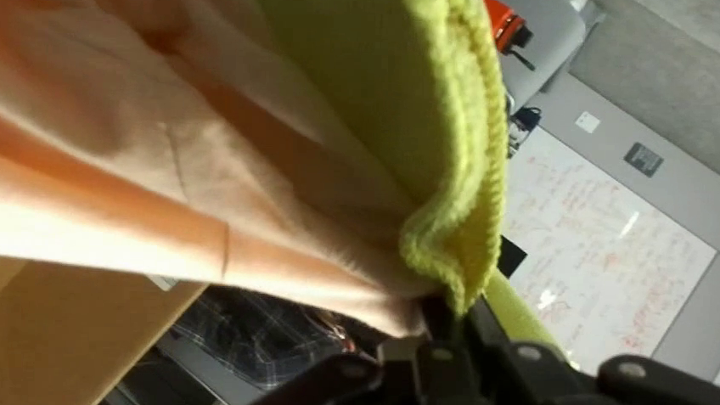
Distance of the surface at [581, 199] from the lens, in m? Tell me briefly. Roughly 3.13 m.
how far away is the surface at [542, 14] from the surface at [581, 199]
(in m) Tell me briefly. Roughly 1.75 m in a straight line.
What depth would a depth sensor at the camera report for the surface at [100, 374], in m? Tell me briefly. About 0.53 m.
Depth order question: does the surface at [81, 284] come after the surface at [542, 14] going away from the camera? (Y/N) N.
What's the range from the camera to the surface at [661, 189], in m? Tell me briefly. About 3.19 m.
Next: the surface at [532, 52] or the surface at [53, 94], which is closer to the camera? Tell me briefly. The surface at [53, 94], by the look of it.
how far is it the surface at [81, 284] to the surface at [532, 52]
(in m) Tell me briefly. Close to 1.27 m.
How far apart, point to point, are the surface at [53, 94] and the surface at [100, 374], in m? Tell me briefly. Just about 0.46 m.
